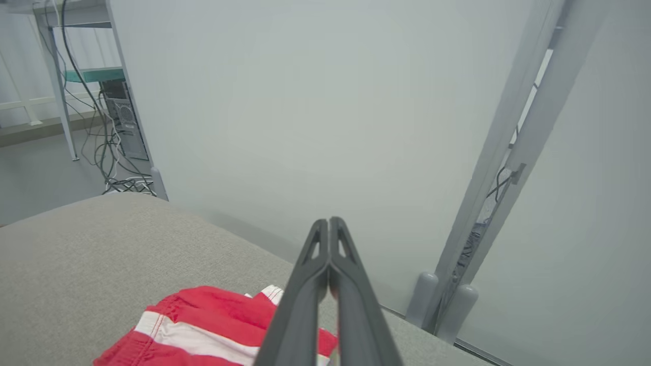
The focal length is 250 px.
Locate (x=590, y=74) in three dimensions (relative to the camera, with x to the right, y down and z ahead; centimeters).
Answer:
(34.4, -16.6, 30.5)

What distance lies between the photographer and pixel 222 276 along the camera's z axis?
341 millimetres

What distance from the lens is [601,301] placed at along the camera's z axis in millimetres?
370

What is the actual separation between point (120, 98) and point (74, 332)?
1169 mm

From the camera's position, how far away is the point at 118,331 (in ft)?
0.851

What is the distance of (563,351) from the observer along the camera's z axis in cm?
42.5

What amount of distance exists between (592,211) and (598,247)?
0.192 feet

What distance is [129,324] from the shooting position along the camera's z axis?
0.875 ft

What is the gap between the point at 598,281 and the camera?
14.37 inches

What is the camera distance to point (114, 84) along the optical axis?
102.8cm

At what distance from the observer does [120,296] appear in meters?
0.300

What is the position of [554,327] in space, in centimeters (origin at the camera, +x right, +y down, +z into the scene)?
(40.4, 22.1, 42.2)

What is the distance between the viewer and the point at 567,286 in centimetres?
39.3

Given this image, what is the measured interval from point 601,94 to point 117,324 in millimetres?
648

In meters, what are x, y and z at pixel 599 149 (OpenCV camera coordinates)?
(0.371, -0.072, 0.320)
